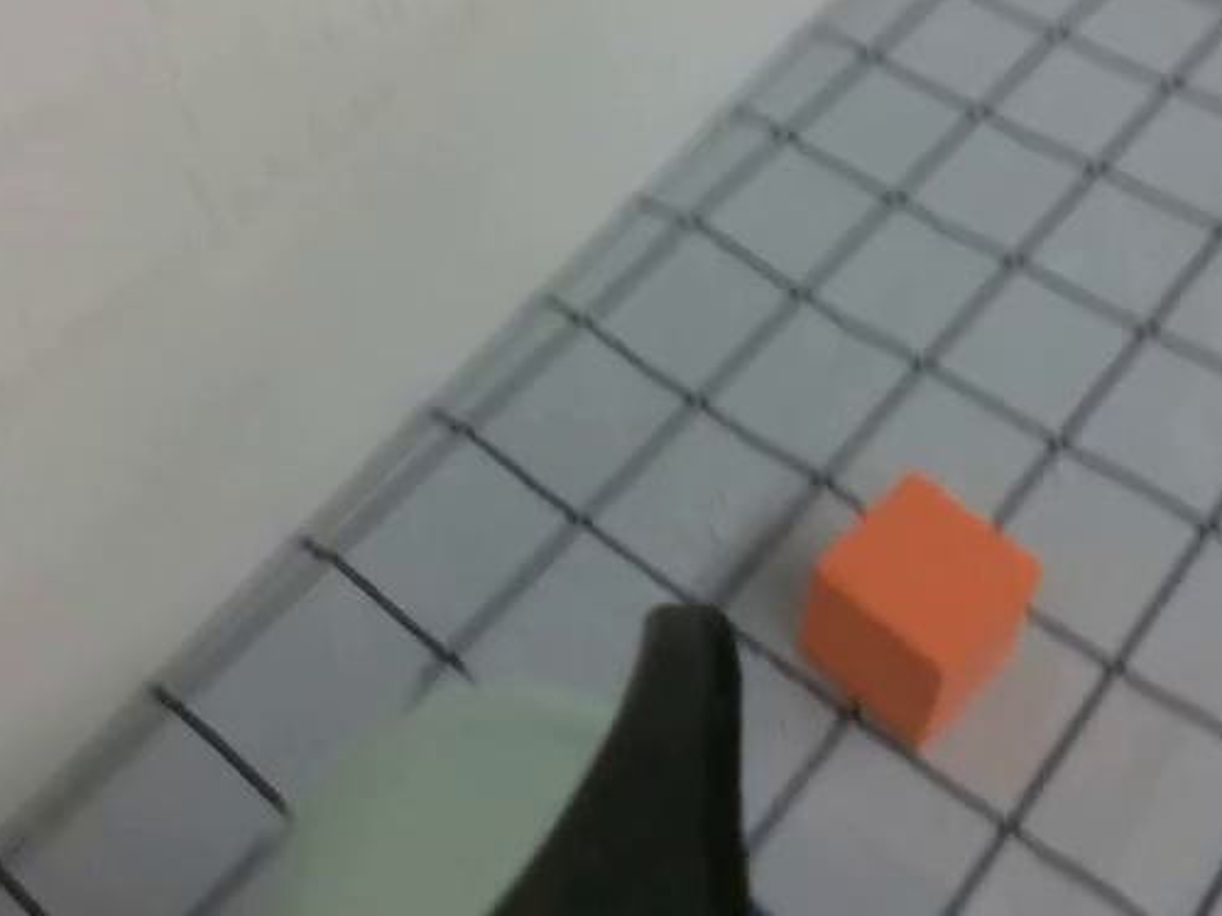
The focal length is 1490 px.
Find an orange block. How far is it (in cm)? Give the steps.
Pixel: (919, 596)
Opposite edges: (844, 688), (984, 521)
Span in the image = √((984 − 844)² + (688 − 521)²) = 218 px
Actual span ≈ 6.1 cm
Distance = focal length × actual span ÷ span in the image = 1490 × 6.1 ÷ 218 = 41.7 cm
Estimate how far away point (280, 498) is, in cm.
44.7
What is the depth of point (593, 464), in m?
0.48
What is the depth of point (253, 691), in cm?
42.6
